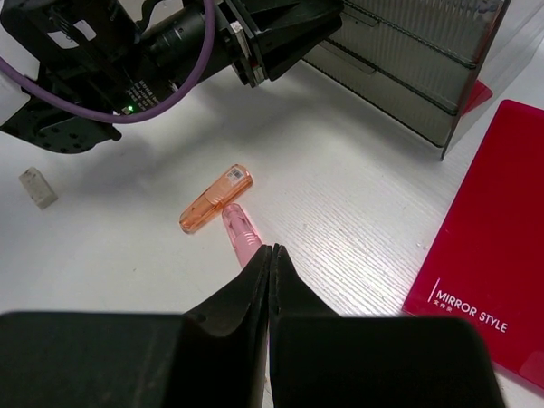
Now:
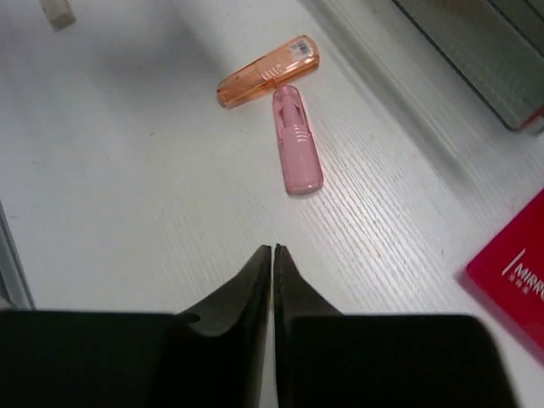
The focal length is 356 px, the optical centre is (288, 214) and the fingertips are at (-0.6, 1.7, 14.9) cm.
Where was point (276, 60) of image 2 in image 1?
[219, 187]
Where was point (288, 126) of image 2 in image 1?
[238, 235]
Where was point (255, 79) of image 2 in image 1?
[206, 206]
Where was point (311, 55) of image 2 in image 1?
[244, 177]
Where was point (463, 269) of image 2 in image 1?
[402, 305]
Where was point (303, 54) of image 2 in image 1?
[238, 178]
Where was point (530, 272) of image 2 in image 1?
[449, 295]
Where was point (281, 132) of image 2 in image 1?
[235, 241]
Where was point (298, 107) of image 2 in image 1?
[242, 218]
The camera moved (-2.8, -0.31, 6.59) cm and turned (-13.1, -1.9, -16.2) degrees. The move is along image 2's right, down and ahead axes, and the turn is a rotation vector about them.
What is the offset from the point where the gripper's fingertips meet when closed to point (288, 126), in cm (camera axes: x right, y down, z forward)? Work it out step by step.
Match in image 1: (238, 235)
Lens distortion: small
With the camera's turn undone = (238, 235) rotated by (13.1, 1.9, 16.2) degrees = (257, 141)
Shift in x = 257 - 288 = -31 px
Pixels from centre = 257 - 288 = -31 px
Depth = (focal length * move right - pixels from centre * move ahead) / shift = (356 * (-2.8) - (-31) * 6.59) / (-31) = (-996.8 - (-204.29)) / (-31) = -792.51 / (-31) = 25.6 cm
Right of the camera = (x - centre x) * depth / focal length = (288 - 288) * 25.6 / 356 = 0.0 cm
Down from the camera = (y - centre y) * depth / focal length = (126 - 214) * 25.6 / 356 = -6.3 cm
From the fingertips = (right, down, depth) - fingertips = (0.0, -6.3, 25.6) - (-0.6, 1.7, 14.9) = (0.6, -8.0, 10.7) cm
Is that point where the fingertips would close? no
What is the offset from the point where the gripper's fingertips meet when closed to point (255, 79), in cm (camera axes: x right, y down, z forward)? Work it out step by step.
Match in image 1: (206, 206)
Lens distortion: small
With the camera's turn undone = (206, 206) rotated by (13.1, 1.9, 16.2) degrees = (233, 102)
Shift in y = 102 - 79 = 23 px
Pixels from centre = 102 - 214 = -112 px
Depth = (focal length * move down - pixels from centre * move ahead) / shift = (356 * (-0.31) - (-112) * 6.59) / 23 = (-110.36 - (-738.08)) / 23 = 627.72 / 23 = 27.3 cm
Right of the camera = (x - centre x) * depth / focal length = (255 - 288) * 27.3 / 356 = -2.5 cm
Down from the camera = (y - centre y) * depth / focal length = (79 - 214) * 27.3 / 356 = -10.4 cm
From the fingertips = (right, down, depth) - fingertips = (-2.5, -10.4, 27.3) - (-0.6, 1.7, 14.9) = (-1.9, -12.1, 12.4) cm
Is that point where the fingertips would close? no
